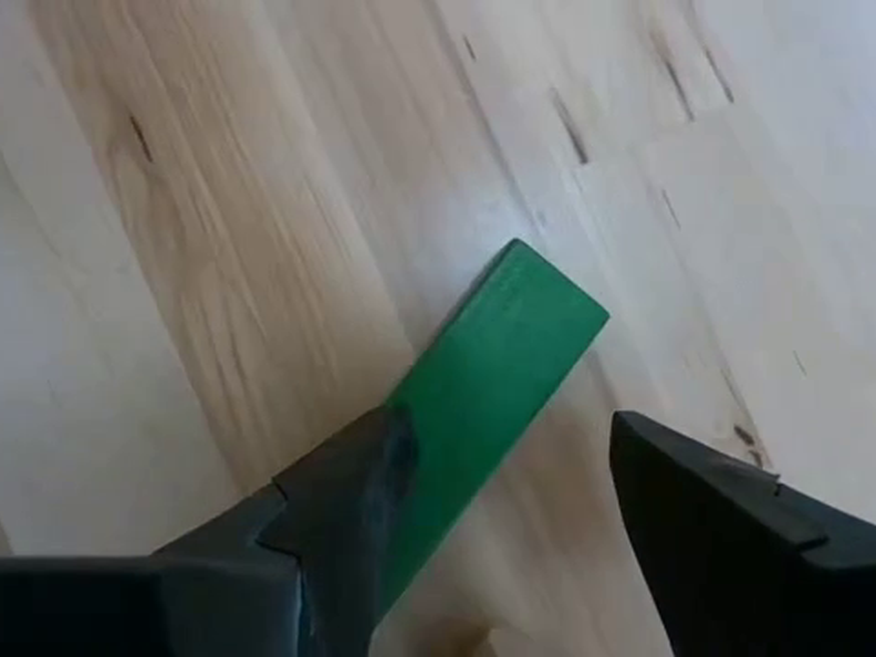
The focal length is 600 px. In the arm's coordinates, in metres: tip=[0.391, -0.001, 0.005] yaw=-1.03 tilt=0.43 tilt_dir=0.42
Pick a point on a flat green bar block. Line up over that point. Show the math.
Flat green bar block: at (530, 344)
Going straight down, the gripper lands at: (511, 431)
Offset right in the picture ~ 0.004 m
Offset up in the picture ~ 0.016 m
Picture right, in the arm's axes = (cos(yaw), sin(yaw)) = (cos(-1.03), sin(-1.03)) = (0.515, -0.857)
Picture up, in the arm's axes = (-sin(yaw), cos(yaw)) = (0.857, 0.515)
Move = offset right * picture right + offset up * picture up = 0.004 * (0.515, -0.857) + 0.016 * (0.857, 0.515) = (0.016, 0.005) m
Target = tip + move = (0.391, -0.001) + (0.016, 0.005) = (0.407, 0.004) m
Length of the move = sqrt(0.016**2 + 0.005**2) = 0.017 m
Already lined up (within 0.02 m)? 0.017 < 0.02, so yes
